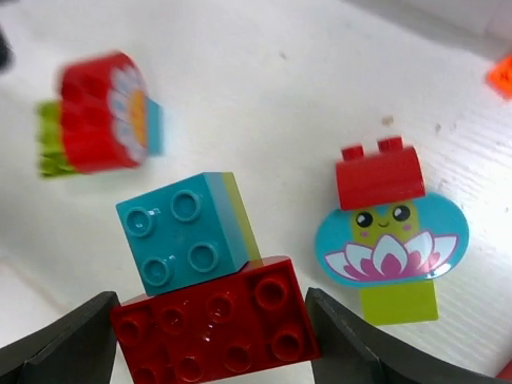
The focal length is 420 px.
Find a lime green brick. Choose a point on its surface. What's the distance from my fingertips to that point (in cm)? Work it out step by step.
Where the fingertips would meet: pixel (213, 299), depth: about 14.9 cm
Lime green brick: pixel (402, 303), depth: about 18.2 cm
Ahead = object depth - fingertip depth = 18.2 - 14.9 = 3.3 cm
Right of the fingertips: about 8.2 cm
Down from the fingertips: about 0.6 cm
Distance = sqrt(ahead^2 + right^2 + down^2) = sqrt(3.3^2 + 8.2^2 + 0.6^2) = 8.9 cm
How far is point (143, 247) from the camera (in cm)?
12.8
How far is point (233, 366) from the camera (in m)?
0.124
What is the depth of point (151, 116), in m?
0.250
